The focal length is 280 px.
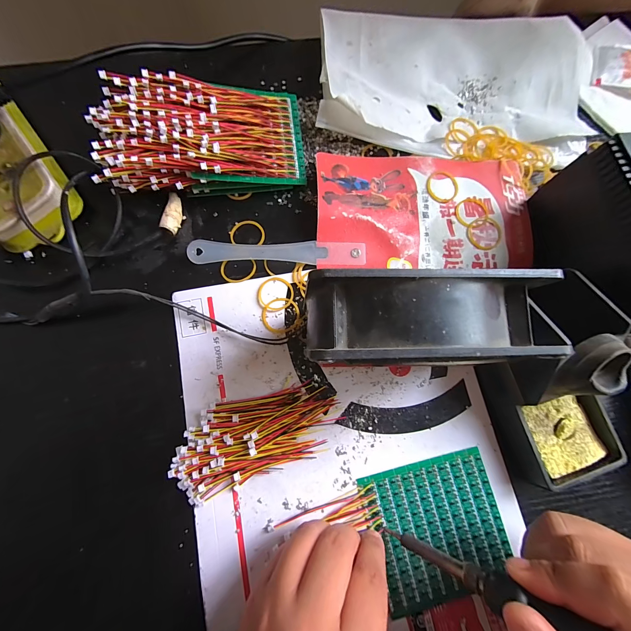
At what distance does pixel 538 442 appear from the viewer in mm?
213

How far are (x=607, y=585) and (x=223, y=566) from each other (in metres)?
0.218

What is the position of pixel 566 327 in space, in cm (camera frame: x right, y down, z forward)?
(19.2, 0.9, 21.2)

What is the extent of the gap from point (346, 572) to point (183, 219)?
11.42 inches

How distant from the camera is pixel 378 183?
0.262 meters

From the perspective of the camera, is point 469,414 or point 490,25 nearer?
point 469,414

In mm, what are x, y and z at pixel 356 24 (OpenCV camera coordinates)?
(44, -309, 295)

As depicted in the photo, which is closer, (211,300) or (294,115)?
(211,300)

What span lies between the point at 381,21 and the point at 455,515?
0.480 meters

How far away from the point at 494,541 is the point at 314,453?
14.9 centimetres

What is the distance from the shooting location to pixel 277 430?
21.3 cm

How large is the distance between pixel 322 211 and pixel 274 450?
199 millimetres

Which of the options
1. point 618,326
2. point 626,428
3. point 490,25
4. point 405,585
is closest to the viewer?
point 618,326

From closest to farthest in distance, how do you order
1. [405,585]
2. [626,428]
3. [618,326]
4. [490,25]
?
[618,326] → [405,585] → [626,428] → [490,25]

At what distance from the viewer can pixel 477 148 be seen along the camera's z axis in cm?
27.8

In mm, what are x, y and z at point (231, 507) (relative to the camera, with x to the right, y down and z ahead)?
(-63, 144, 208)

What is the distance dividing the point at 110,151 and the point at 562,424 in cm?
41.3

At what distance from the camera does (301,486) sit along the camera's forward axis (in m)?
0.214

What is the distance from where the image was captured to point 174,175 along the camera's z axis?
0.782 ft

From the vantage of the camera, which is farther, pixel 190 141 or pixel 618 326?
pixel 190 141

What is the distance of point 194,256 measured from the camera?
0.242m

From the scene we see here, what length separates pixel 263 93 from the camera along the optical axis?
0.860 ft

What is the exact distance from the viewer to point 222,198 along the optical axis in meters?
0.264
